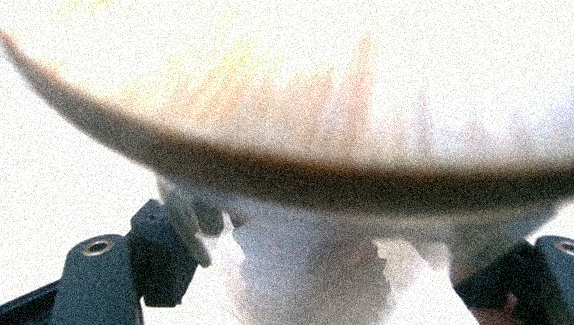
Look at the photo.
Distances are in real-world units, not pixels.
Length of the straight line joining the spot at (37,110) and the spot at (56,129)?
Best guess: 1.3 in.
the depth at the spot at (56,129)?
Somewhere near 9.5 in.
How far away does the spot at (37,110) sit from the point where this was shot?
Roughly 10.0 in from the viewpoint.
